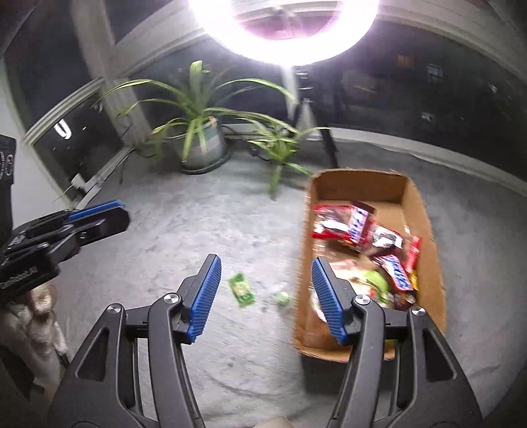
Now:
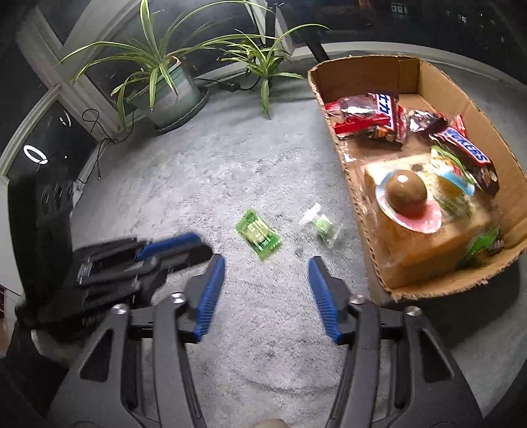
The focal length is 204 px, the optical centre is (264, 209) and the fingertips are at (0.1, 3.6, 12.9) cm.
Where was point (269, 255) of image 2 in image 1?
[245, 306]
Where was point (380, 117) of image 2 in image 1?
[346, 234]
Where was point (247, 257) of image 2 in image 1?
[231, 302]
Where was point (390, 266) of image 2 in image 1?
[313, 334]
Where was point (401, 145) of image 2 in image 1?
[359, 254]
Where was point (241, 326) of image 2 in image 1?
[216, 343]
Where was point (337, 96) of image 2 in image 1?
[330, 197]
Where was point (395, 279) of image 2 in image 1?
[316, 342]
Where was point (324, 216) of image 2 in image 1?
[285, 292]
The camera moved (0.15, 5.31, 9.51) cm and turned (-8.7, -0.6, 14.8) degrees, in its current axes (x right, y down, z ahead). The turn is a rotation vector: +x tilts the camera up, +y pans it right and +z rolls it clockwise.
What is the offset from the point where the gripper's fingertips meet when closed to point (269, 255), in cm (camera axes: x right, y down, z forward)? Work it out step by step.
Match in image 1: (245, 306)
Lens distortion: too large to triangulate
Depth by eye ~ 17.7 cm
Right of the camera = (x - centre x) * depth / focal length = (269 - 264) * 17.7 / 204 = 0.4 cm
Down from the camera = (y - centre y) * depth / focal length = (255 - 209) * 17.7 / 204 = 4.0 cm
Offset = (right, down, depth) - fingertips = (0.4, 4.0, 17.7) - (0.1, 3.6, 12.9) = (0.3, 0.4, 4.8) cm
Between the fingers? no
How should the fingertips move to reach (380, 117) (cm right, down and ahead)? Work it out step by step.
Match in image 1: (346, 234)
Lens distortion: too large to triangulate
Depth by eye ~ 15.3 cm
Right of the camera ~ 10.8 cm
Down from the camera ~ -8.6 cm
Offset = (right, down, depth) - fingertips = (10.8, -8.6, 15.3) - (0.1, 3.6, 12.9) = (10.7, -12.2, 2.4) cm
Between the fingers? no
